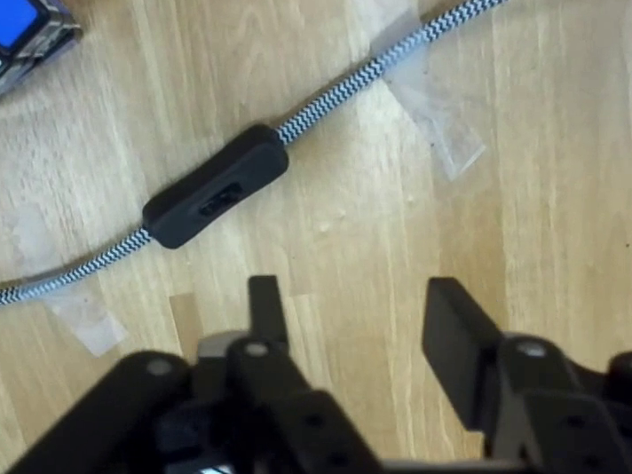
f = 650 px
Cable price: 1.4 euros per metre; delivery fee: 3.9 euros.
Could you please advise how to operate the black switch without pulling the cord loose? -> Press its rocker gently from above.
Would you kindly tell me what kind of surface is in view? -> It is a light brown surface with a wood grain.
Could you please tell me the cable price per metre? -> 1.4 euros per metre
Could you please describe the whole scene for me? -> A patterned black and white cord with a black switch in the middle runs diagonally across a light wooden surface, held down by pieces of clear tape. Dark gripper fingers reach in from the bottom, and part of a blue and dark object shows in the top left corner.
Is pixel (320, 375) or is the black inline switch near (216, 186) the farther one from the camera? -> pixel (320, 375)
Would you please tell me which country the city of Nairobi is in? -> Kenya
